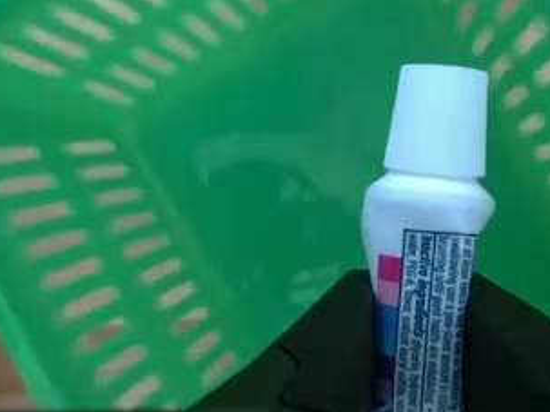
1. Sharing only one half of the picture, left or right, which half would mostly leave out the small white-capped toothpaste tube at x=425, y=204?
left
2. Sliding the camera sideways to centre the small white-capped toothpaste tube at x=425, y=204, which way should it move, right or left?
right
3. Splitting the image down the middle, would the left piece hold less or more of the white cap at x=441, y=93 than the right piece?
less
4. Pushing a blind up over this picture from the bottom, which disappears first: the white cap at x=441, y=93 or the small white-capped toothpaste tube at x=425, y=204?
the small white-capped toothpaste tube
